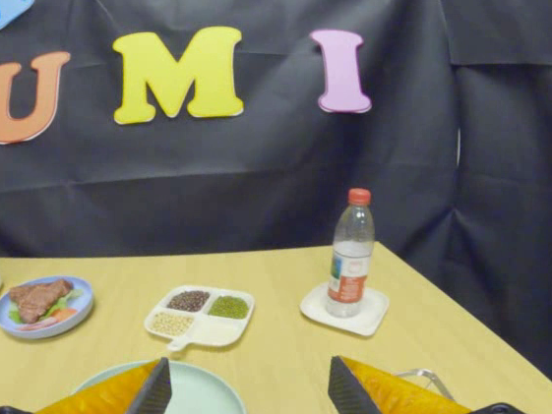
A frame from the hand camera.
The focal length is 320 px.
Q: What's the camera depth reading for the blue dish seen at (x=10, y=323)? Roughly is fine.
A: Approximately 35 cm
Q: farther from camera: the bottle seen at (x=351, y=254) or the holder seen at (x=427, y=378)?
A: The bottle
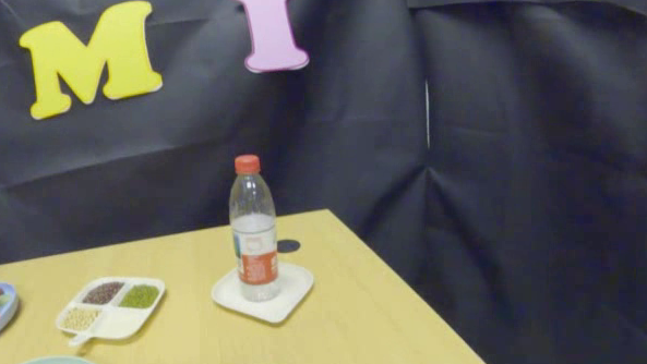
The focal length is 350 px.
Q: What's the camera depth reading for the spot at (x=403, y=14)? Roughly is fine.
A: Approximately 92 cm
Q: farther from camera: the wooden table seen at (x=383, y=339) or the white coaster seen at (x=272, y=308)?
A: The white coaster
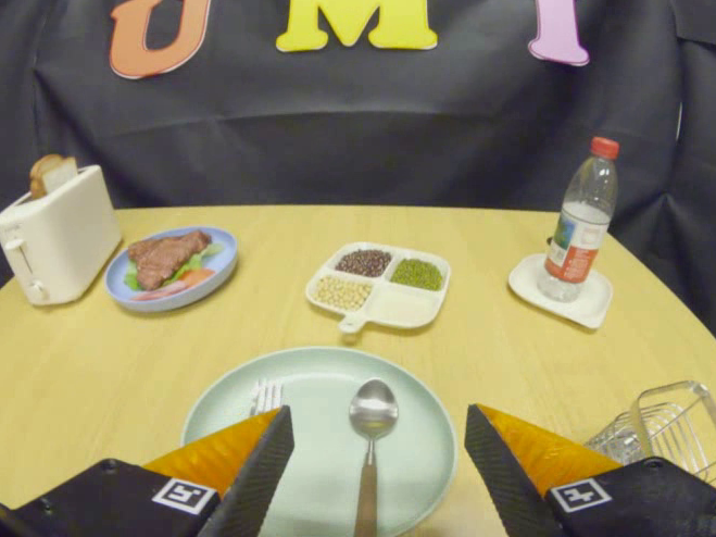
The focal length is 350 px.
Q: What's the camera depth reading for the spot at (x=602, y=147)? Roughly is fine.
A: Approximately 29 cm
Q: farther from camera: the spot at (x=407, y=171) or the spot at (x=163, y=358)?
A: The spot at (x=407, y=171)
